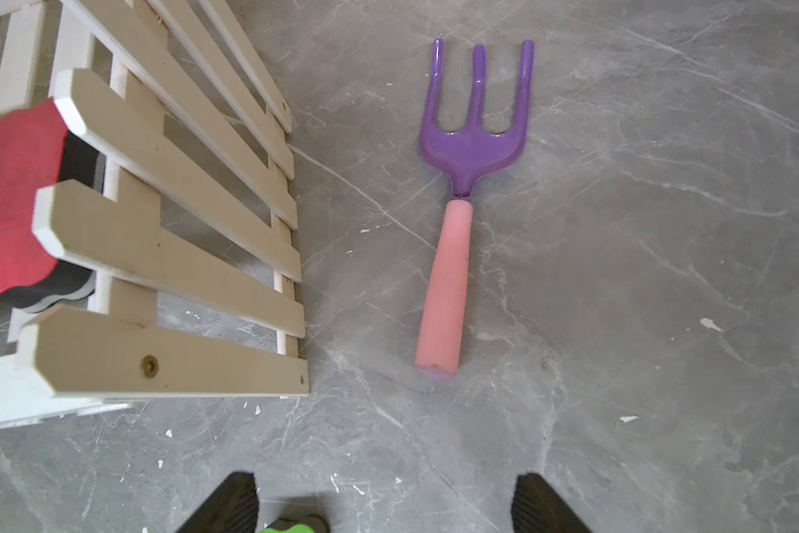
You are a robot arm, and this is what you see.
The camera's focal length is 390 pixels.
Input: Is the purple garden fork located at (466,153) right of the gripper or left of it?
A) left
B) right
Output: B
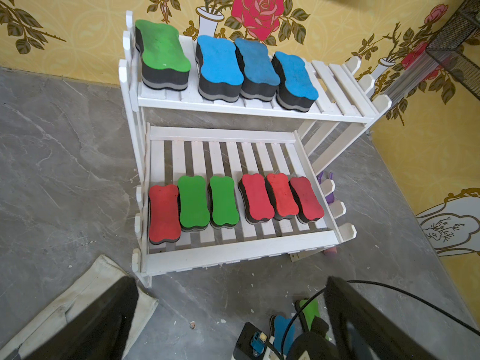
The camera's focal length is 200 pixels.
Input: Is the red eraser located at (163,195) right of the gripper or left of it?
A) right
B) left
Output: B
